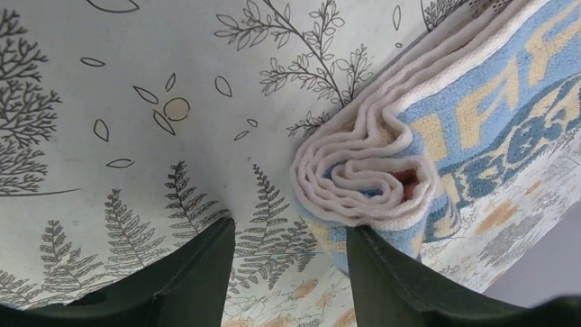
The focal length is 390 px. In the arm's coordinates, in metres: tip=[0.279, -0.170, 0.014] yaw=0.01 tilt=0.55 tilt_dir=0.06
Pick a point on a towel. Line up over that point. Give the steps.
Towel: pixel (502, 80)
Going straight down, the gripper lands at: (272, 202)
Gap right in the picture ≈ 0.094 m
Gap up in the picture ≈ 0.036 m
Picture right, in the arm's axes = (cos(yaw), sin(yaw)) = (cos(0.01), sin(0.01)) = (1.000, 0.010)
Picture up, in the arm's axes = (-sin(yaw), cos(yaw)) = (-0.010, 1.000)
Move = gap right * picture right + gap up * picture up = 0.094 * (1.000, 0.010) + 0.036 * (-0.010, 1.000) = (0.094, 0.037) m
Goal = tip + move = (0.279, -0.170) + (0.094, 0.037) = (0.373, -0.133) m
Length of the move = sqrt(0.094^2 + 0.037^2) = 0.101 m
Lined up already (within 0.02 m)? 0.101 >= 0.02, so no
